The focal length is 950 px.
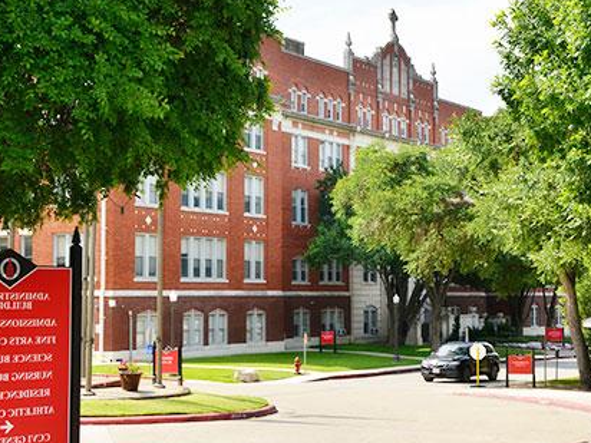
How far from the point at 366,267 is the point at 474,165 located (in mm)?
24342

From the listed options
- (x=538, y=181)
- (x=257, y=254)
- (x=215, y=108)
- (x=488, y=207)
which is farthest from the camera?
(x=257, y=254)

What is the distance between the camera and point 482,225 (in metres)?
32.8

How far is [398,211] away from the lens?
43.0 meters

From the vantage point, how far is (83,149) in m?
8.07

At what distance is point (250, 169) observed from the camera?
10368mm

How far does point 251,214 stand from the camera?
55.7 meters

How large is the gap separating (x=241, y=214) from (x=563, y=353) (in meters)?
21.3

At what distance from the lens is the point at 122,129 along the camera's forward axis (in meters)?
7.96

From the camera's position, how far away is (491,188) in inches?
1238

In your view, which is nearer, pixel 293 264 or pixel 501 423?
pixel 501 423

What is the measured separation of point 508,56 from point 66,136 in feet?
39.0

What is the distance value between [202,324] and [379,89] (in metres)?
24.6

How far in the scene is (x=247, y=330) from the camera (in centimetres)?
5506

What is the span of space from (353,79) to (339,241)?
13.6 m

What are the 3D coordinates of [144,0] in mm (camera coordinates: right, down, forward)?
(-1230, -1798, 7760)

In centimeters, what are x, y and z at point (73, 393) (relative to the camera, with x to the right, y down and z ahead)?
(-199, 155, 863)

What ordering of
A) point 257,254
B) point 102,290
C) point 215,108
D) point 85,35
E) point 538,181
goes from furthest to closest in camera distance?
1. point 257,254
2. point 102,290
3. point 538,181
4. point 215,108
5. point 85,35

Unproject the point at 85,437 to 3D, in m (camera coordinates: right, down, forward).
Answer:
(-4.27, 4.40, 19.51)

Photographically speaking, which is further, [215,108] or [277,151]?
[277,151]

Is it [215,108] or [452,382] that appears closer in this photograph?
[215,108]

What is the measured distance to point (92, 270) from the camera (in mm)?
26880

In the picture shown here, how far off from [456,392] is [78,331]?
24.4m
